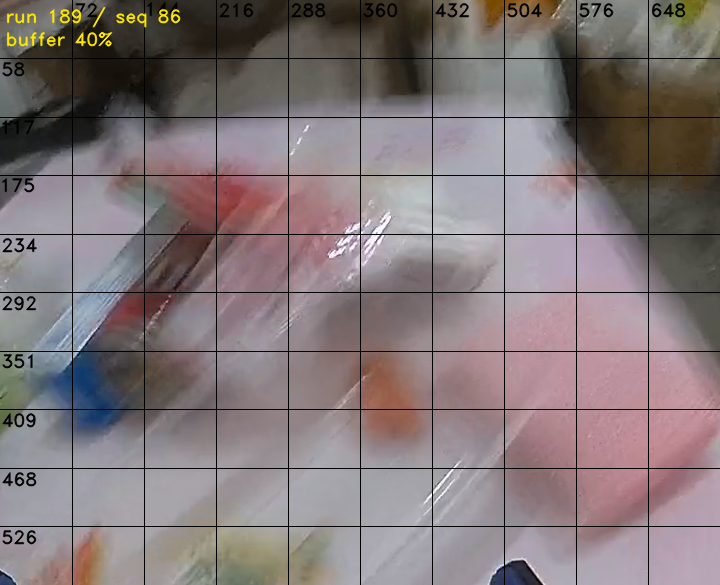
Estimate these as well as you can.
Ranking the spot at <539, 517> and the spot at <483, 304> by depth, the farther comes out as the spot at <483, 304>.
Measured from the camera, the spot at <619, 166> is 55 in away.
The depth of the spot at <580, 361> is 9 in.
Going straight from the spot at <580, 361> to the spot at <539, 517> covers 3 in.
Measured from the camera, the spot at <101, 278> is 12 in away.
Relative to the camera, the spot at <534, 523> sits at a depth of 8 in.
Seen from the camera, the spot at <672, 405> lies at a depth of 8 in.
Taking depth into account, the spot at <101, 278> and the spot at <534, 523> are 10 in apart.
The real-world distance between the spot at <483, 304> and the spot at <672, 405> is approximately 5 in.
